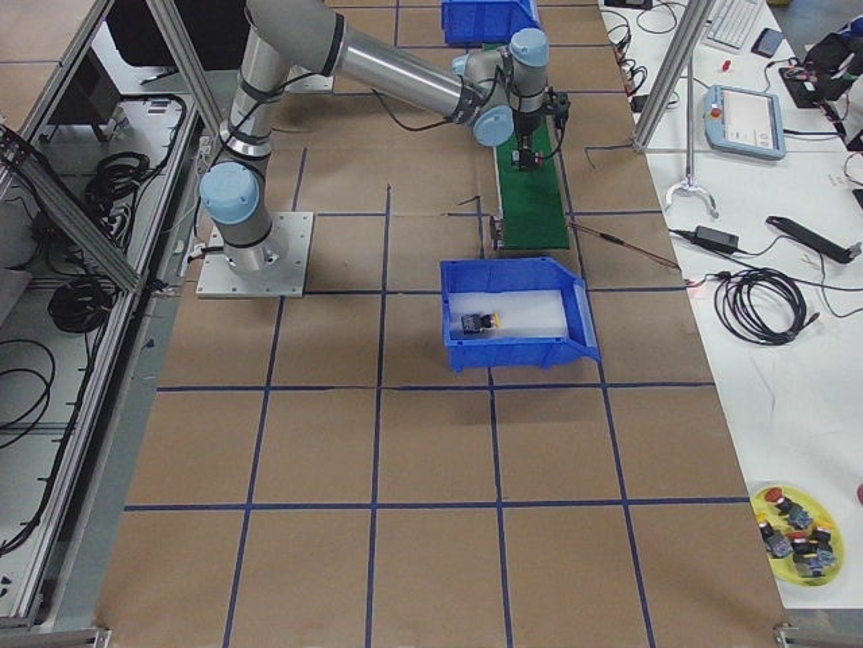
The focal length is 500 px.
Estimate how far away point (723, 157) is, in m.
1.496
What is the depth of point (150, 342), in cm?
201.6
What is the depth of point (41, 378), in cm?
177.9
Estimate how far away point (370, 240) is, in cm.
125.7
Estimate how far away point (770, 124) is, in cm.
151.5
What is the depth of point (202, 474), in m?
0.975
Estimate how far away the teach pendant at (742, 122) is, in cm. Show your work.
Real size ≈ 24.1 cm
Edge pixels: (702, 118), (782, 127)
Apparent size = √((782 − 702)² + (127 − 118)²) = 81 px
Depth = focal length × real size / apparent size = 500 × 24.1 / 81 = 148.8 cm
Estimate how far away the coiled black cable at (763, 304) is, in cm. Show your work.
Real size ≈ 21.6 cm
Edge pixels: (730, 272), (796, 337)
Apparent size = √((796 − 730)² + (337 − 272)²) = 93 px
Depth = focal length × real size / apparent size = 500 × 21.6 / 93 = 116.1 cm
